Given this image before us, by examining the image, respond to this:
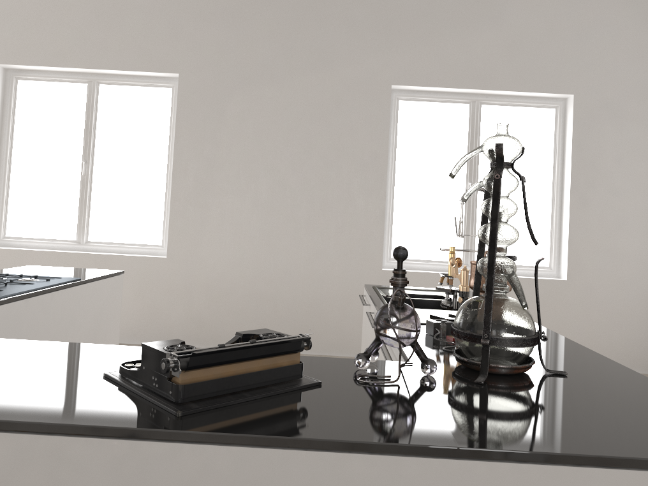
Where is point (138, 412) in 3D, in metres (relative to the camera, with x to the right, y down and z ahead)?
(-0.33, 0.30, 1.04)

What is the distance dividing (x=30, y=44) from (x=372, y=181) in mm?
3553

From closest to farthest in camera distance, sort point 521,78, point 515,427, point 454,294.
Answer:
point 515,427 < point 454,294 < point 521,78

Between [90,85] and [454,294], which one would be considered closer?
[454,294]

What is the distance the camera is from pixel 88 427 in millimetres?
972

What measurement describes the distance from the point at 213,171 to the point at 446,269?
2.45m

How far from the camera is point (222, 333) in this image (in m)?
5.41

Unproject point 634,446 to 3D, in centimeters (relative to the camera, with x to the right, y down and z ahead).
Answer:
(54, 35, 102)

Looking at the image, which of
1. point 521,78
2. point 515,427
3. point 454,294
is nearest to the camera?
point 515,427

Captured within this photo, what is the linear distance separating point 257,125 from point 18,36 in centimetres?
248

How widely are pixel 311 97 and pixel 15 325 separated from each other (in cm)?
367

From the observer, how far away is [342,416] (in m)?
1.09

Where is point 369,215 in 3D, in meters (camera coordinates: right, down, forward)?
(0.43, -0.26, 5.36)

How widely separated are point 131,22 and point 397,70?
2613 mm

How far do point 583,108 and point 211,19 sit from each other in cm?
368

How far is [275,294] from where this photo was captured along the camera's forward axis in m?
5.39

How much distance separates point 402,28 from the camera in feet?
17.3

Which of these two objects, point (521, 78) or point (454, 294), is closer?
point (454, 294)

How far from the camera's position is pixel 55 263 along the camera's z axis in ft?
17.7

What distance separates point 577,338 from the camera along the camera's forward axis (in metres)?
5.39

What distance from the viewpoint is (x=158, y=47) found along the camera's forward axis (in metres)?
5.31

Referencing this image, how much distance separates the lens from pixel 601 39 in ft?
17.3
